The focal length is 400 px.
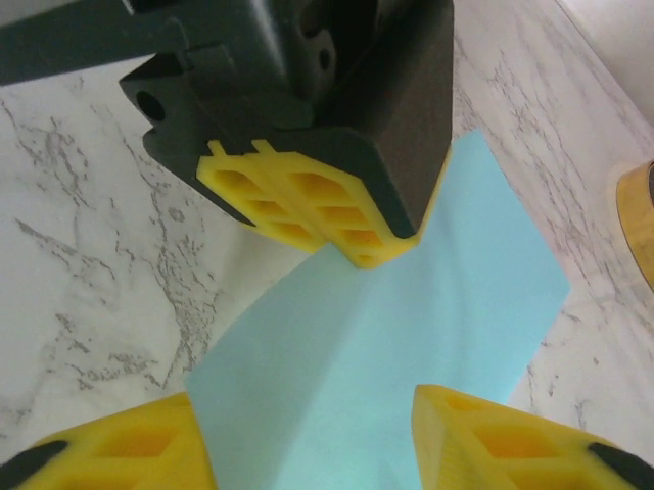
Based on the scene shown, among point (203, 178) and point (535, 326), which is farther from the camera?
point (535, 326)

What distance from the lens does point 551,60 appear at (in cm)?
34.0

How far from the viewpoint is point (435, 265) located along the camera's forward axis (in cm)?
16.2

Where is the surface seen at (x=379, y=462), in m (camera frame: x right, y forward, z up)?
(0.017, 0.126, -0.068)

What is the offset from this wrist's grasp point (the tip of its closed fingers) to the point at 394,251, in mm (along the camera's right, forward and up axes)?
(15, 0, 35)

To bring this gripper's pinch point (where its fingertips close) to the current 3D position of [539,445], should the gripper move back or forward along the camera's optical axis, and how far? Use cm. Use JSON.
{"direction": "back", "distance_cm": 2.6}

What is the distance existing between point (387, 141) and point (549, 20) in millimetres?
429

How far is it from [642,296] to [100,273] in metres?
0.298

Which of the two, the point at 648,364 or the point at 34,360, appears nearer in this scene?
the point at 34,360

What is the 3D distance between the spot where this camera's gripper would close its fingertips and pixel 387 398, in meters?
0.048

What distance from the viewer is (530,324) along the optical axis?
0.611 ft

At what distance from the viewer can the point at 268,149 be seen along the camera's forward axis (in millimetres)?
65

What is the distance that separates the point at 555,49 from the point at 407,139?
1.245ft

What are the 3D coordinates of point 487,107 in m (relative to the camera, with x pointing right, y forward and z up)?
(0.103, 0.255, 0.090)

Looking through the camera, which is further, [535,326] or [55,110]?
[535,326]

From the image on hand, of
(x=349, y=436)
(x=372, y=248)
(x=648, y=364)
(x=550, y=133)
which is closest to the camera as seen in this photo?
(x=372, y=248)

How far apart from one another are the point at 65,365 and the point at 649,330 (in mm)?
294

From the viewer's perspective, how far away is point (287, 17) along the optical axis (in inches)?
1.79

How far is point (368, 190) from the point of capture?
6.8cm

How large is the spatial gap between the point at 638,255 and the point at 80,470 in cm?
31.9

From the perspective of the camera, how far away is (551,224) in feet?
0.769

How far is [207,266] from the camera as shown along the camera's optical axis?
12.8cm

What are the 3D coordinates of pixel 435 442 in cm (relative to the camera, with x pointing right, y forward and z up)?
(2.0, 7.5, -3.6)

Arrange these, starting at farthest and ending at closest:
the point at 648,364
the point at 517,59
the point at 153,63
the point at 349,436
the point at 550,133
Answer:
the point at 517,59 > the point at 550,133 > the point at 648,364 > the point at 349,436 > the point at 153,63

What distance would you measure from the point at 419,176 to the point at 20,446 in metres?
0.106

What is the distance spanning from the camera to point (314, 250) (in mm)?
111

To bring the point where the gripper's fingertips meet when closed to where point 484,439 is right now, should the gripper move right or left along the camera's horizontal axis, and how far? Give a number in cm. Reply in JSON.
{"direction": "right", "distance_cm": 2.7}
